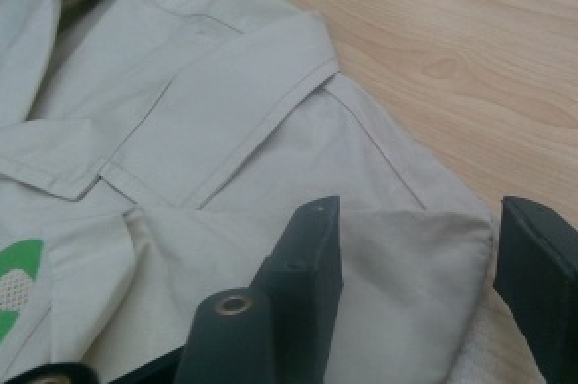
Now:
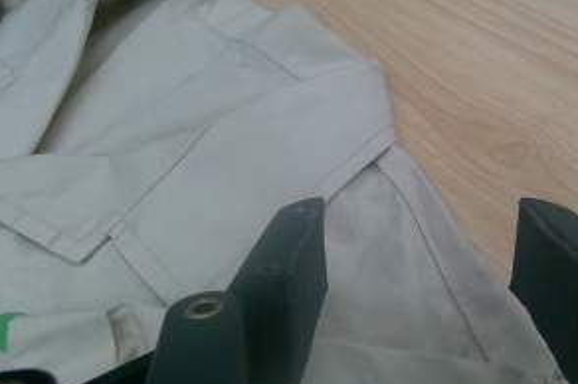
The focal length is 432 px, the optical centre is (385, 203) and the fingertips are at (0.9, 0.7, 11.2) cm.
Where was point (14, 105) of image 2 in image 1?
[0, 89]
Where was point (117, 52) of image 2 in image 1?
[87, 39]
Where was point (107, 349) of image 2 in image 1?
[125, 243]
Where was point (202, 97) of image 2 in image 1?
[167, 61]
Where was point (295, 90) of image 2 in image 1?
[249, 41]
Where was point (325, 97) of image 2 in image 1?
[273, 41]
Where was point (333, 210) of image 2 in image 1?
[289, 125]
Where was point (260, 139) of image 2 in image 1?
[220, 80]
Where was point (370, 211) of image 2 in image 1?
[322, 123]
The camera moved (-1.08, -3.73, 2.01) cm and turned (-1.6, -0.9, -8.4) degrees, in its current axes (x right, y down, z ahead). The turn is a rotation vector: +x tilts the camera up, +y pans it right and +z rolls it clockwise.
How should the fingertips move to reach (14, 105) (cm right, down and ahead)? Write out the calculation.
Same point in image 1: (0, 89)
Lens distortion: small
Corrected for the turn = (0, 89) rotated by (1.6, 0.9, 8.4) degrees = (30, 23)
Shift in y = 23 - 105 = -82 px
Pixels from centre = 23 - 203 = -180 px
Depth = (focal length × move down - pixels from centre × move ahead) / shift = (432 × (-3.73) - (-180) × 2.01) / (-82) = (-1611.36 - (-361.8)) / (-82) = -1249.56 / (-82) = 15.2 cm
Right of the camera ≈ -13.2 cm
Down from the camera ≈ -3.5 cm
Offset = (right, down, depth) - fingertips = (-13.2, -3.5, 15.2) - (0.9, 0.7, 11.2) = (-14.1, -4.2, 4.0) cm
Would closing now pinch that exact spot? no
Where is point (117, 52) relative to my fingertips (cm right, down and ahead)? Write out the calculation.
Same point in image 1: (87, 39)
Lens distortion: small
Corrected for the turn = (87, 39) rotated by (1.6, 0.9, 8.4) degrees = (121, -15)
Shift in y = -15 - 52 = -67 px
Pixels from centre = -15 - 203 = -218 px
Depth = (focal length × move down - pixels from centre × move ahead) / shift = (432 × (-3.73) - (-218) × 2.01) / (-67) = (-1611.36 - (-438.18)) / (-67) = -1173.18 / (-67) = 17.5 cm
Right of the camera = (x - centre x) × depth / focal length = (117 - 385) × 17.5 / 432 = -10.9 cm
Down from the camera = (y - centre y) × depth / focal length = (52 - 203) × 17.5 / 432 = -6.1 cm
Offset = (right, down, depth) - fingertips = (-10.9, -6.1, 17.5) - (0.9, 0.7, 11.2) = (-11.8, -6.8, 6.3) cm
Would closing now pinch that exact spot? no
